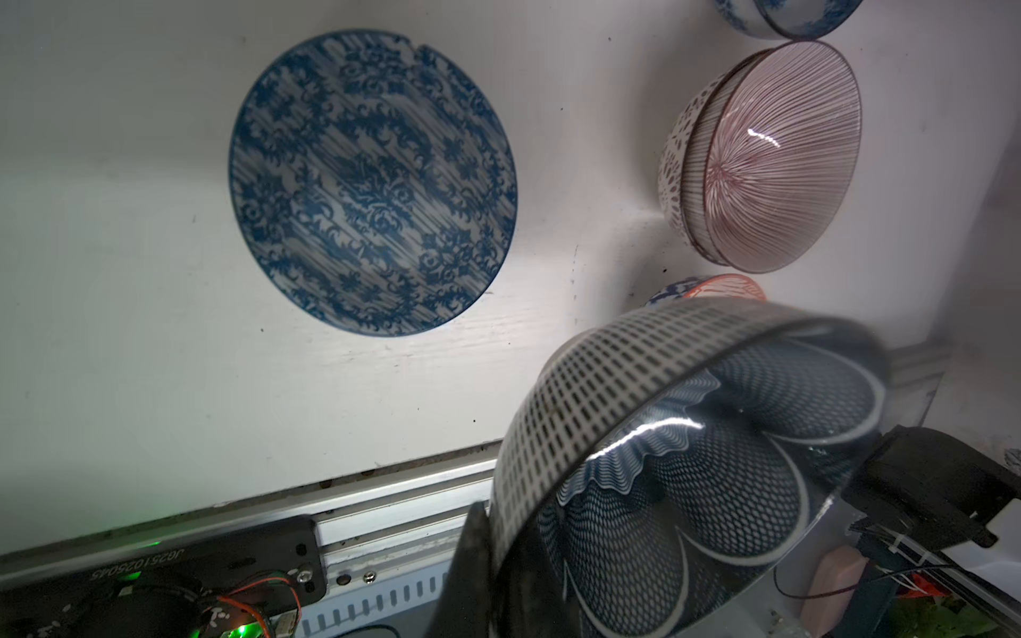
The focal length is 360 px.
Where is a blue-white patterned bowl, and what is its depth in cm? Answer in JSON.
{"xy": [374, 182], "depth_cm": 19.4}
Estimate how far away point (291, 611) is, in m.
0.252
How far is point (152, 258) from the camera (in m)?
0.179
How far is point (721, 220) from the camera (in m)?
0.246
